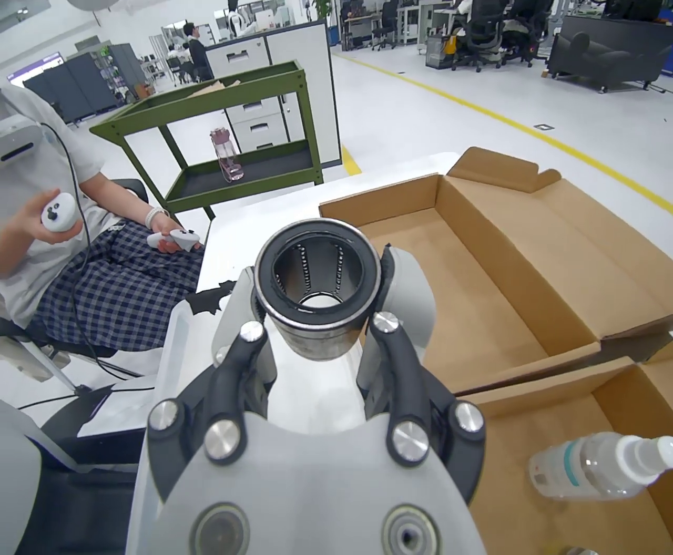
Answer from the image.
<question>How far off is pixel column 220, row 107 from whoever took this picture?</question>
<answer>31.2 in</answer>
<question>Is pixel column 567, row 319 nearer than 3.6 in to the camera or not?</question>
<answer>no</answer>
<question>How far from the camera would you say pixel column 60, row 324 is?</question>
<answer>20.5 in</answer>
